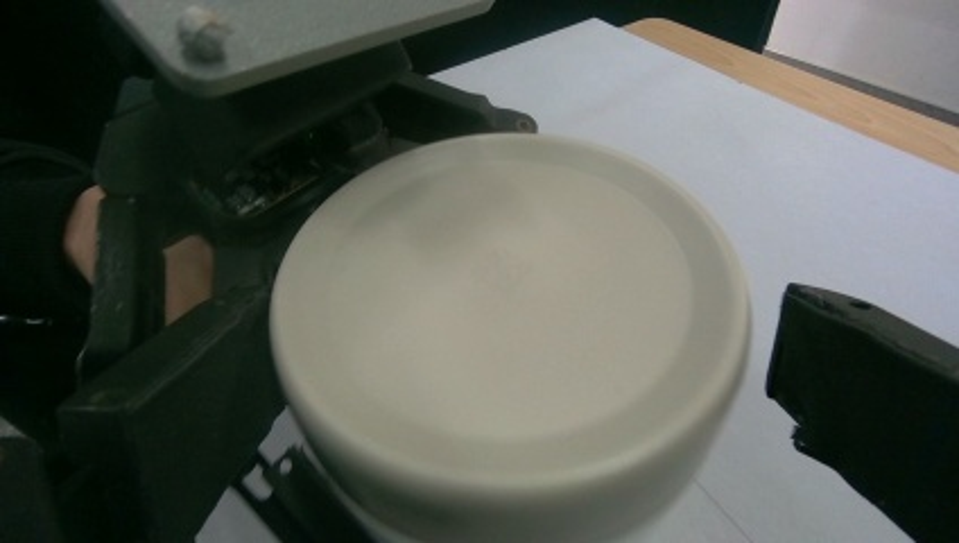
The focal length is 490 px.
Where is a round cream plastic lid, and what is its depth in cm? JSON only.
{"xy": [510, 313], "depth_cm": 7.8}
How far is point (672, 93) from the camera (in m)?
0.44
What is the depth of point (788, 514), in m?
0.20
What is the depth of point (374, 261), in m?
0.09
